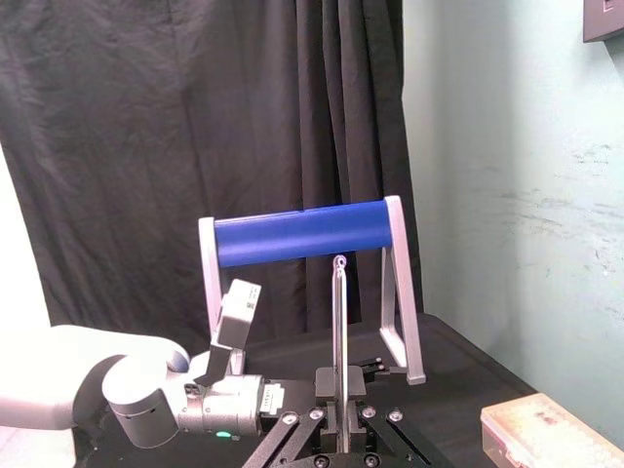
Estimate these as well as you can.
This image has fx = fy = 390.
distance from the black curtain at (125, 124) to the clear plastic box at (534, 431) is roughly 131.2 centimetres
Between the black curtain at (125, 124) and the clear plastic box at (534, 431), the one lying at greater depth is the black curtain.
